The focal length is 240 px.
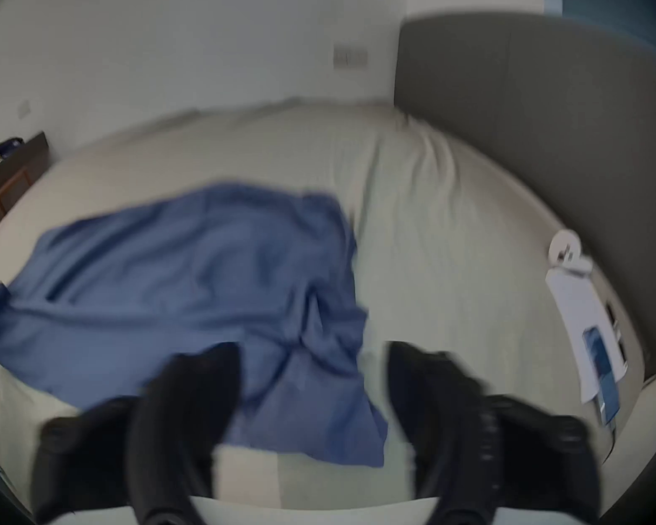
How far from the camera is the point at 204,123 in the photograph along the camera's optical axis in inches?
28.60

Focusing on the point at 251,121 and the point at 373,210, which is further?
the point at 251,121

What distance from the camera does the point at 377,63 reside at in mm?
914

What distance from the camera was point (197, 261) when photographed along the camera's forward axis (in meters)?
0.25

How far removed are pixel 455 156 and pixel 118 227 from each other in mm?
779

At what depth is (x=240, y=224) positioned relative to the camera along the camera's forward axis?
0.29 metres

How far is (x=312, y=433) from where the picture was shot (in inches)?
6.03

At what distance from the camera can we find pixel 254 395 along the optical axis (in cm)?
17.4

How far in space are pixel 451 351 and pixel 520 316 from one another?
119 mm

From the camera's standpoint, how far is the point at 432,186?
42.3 cm

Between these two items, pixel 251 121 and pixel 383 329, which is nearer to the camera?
pixel 383 329

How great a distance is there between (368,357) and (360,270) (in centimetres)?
10.5

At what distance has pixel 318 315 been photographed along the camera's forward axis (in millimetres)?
225

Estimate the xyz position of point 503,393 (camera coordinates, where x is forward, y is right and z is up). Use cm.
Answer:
(17.4, 17.4, -13.4)

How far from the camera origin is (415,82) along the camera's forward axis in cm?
79.9

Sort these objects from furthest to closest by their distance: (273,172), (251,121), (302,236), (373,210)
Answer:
(251,121) → (273,172) → (373,210) → (302,236)

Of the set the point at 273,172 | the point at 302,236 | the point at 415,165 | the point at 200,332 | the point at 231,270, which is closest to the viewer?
the point at 200,332

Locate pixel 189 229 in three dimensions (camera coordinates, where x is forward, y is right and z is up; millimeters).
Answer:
(292, -192, 42)

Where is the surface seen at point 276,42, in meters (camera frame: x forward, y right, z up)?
(0.765, -0.230, 1.017)

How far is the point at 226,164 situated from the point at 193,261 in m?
0.31

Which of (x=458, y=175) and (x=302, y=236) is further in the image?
(x=458, y=175)

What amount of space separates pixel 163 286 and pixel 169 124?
96.8 centimetres

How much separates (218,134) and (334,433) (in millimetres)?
784
